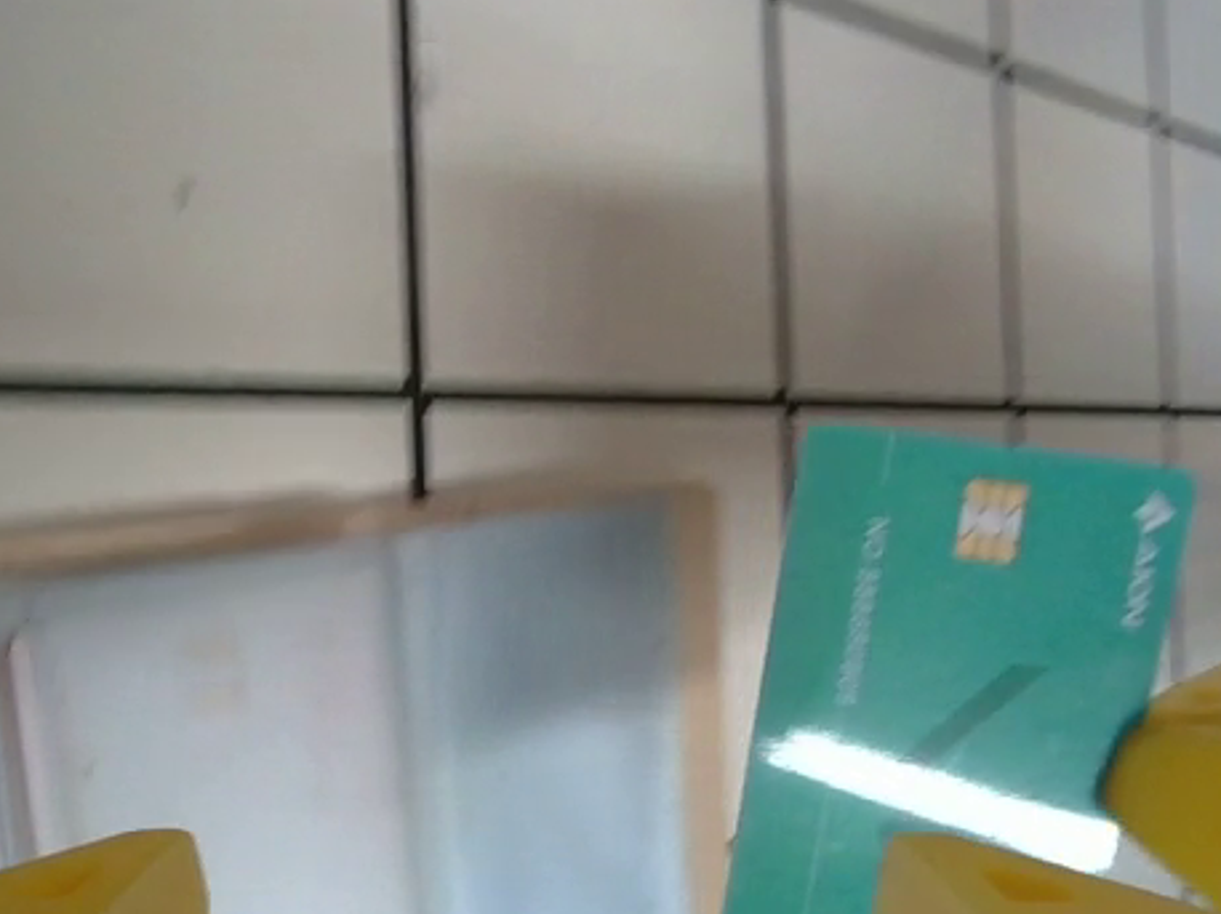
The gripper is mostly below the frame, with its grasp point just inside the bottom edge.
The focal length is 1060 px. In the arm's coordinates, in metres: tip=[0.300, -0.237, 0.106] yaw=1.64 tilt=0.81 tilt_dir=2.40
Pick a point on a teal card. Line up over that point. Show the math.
Teal card: pixel (958, 678)
Where the gripper would land: (204, 748)
Error right in the image: about 0.080 m
Error up in the image: about 0.011 m
Image right, in the arm's axes = (cos(yaw), sin(yaw)) = (cos(1.64), sin(1.64)) = (-0.069, 0.998)
Image up, in the arm's axes = (-sin(yaw), cos(yaw)) = (-0.998, -0.069)
Move = error right * image right + error up * image up = 0.080 * (-0.069, 0.998) + 0.011 * (-0.998, -0.069) = (-0.016, 0.079) m
New position = tip + move = (0.300, -0.237) + (-0.016, 0.079) = (0.284, -0.158) m
Distance to move = sqrt((-0.016)^2 + 0.079^2) = 0.081 m
Already lined up (within 0.02 m)? 0.081 >= 0.02, so no
